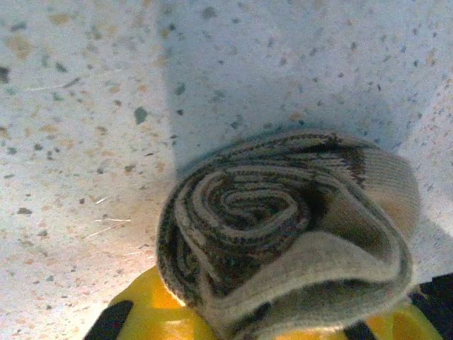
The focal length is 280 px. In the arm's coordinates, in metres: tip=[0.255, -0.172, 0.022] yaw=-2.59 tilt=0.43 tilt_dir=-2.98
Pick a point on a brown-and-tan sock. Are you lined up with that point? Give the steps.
Brown-and-tan sock: pixel (283, 227)
Spot straight below the gripper: (214, 236)
Gap right in the picture ≈ 0.012 m
Gap up in the picture ≈ 0.025 m
Picture right, in the arm's axes = (cos(yaw), sin(yaw)) = (cos(-2.59), sin(-2.59)) = (-0.852, -0.524)
Picture up, in the arm's axes = (-sin(yaw), cos(yaw)) = (0.524, -0.852)
Move = gap right × picture right + gap up × picture up = 0.012 × (-0.852, -0.524) + 0.025 × (0.524, -0.852) = (0.003, -0.028) m
New position = tip + move = (0.255, -0.172) + (0.003, -0.028) = (0.258, -0.200) m
Length of the move = √(0.003² + (-0.028)²) = 0.028 m
Lined up (within 0.02 m)? 0.028 ≥ 0.02, so no
